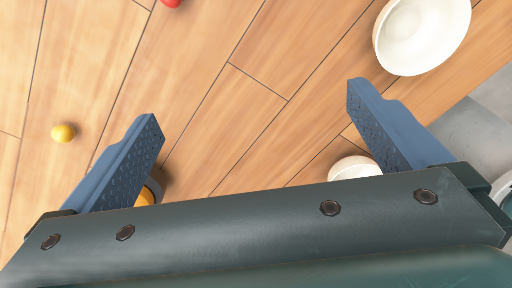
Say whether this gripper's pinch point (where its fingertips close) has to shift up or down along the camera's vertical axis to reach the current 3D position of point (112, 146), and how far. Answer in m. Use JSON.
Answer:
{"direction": "down", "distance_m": 0.020}

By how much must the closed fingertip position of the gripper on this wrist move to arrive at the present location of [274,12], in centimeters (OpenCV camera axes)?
(3.1, -17.7, 23.3)

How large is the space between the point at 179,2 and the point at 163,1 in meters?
0.021

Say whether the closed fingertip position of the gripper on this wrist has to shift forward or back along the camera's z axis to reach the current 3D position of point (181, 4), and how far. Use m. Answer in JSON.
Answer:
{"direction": "forward", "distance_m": 0.226}

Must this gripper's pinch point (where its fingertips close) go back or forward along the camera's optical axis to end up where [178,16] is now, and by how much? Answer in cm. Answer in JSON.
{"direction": "forward", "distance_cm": 23.5}

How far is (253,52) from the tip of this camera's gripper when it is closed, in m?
0.297

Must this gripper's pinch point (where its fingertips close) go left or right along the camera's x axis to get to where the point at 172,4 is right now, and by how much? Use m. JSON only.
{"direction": "left", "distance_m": 0.109}

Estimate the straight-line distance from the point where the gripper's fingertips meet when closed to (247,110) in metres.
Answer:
0.334

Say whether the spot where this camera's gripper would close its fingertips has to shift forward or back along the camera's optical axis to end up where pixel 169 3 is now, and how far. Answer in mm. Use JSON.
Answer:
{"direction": "forward", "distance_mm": 196}

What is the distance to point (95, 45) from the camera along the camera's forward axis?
0.411 m

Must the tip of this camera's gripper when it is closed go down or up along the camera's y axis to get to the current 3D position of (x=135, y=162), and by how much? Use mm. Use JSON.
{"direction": "down", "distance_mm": 28}

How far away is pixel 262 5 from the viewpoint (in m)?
0.379

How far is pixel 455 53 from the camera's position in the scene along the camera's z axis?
421 millimetres

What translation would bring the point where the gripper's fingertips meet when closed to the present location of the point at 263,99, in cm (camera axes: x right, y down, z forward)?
(1.7, -6.2, 31.7)

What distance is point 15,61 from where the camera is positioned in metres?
0.425

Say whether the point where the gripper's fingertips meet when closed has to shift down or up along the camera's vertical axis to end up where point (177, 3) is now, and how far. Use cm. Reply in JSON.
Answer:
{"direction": "up", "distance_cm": 17.2}

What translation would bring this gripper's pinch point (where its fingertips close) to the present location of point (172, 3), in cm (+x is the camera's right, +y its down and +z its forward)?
(-10.9, -17.0, 19.6)

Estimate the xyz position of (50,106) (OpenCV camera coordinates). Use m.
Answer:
(-0.378, -0.069, 0.475)
